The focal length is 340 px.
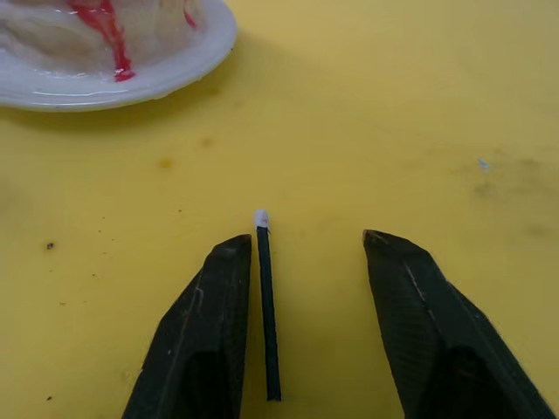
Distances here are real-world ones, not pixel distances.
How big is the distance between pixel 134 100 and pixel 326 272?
0.093 meters

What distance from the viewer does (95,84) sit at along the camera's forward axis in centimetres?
12.7

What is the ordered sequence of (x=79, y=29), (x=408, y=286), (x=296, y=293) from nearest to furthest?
(x=408, y=286) → (x=296, y=293) → (x=79, y=29)

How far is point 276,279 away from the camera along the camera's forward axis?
0.324 feet

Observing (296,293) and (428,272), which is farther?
(296,293)

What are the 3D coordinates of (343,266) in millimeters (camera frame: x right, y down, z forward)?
(19, 18, 102)

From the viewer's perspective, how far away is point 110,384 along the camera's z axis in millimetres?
81

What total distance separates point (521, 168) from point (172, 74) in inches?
5.62

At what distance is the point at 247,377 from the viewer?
3.25 inches

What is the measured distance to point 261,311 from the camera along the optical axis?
8.9cm

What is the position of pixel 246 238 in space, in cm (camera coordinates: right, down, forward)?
(-0.8, 0.9, 9.0)

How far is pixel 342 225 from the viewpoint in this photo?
110 mm

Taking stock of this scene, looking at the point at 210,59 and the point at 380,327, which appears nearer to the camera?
the point at 380,327

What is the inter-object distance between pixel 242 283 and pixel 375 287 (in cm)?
3.6

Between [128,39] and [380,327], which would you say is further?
[128,39]

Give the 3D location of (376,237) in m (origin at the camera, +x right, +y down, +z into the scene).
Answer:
(0.026, 0.009, 0.092)

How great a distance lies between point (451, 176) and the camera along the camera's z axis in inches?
5.01

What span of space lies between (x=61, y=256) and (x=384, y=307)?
9.2cm

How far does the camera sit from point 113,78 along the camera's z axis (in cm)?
12.9

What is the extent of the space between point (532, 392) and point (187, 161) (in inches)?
4.41

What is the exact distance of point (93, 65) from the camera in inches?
5.03

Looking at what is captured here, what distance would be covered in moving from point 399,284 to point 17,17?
0.479ft

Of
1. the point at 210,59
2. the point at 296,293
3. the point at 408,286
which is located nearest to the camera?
the point at 408,286
